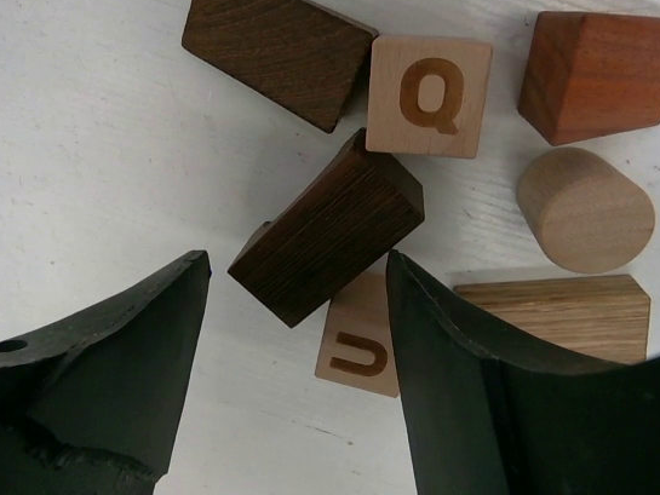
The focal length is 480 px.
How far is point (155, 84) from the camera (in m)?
0.166
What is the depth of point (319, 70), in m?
0.133
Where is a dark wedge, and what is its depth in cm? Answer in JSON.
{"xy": [274, 42], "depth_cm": 13.8}
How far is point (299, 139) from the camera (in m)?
0.164
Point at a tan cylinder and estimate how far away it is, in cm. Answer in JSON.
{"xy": [585, 207], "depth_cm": 12.7}
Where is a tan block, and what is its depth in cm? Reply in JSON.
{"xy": [558, 315], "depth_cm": 15.7}
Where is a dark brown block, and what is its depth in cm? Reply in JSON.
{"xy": [327, 225], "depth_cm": 14.1}
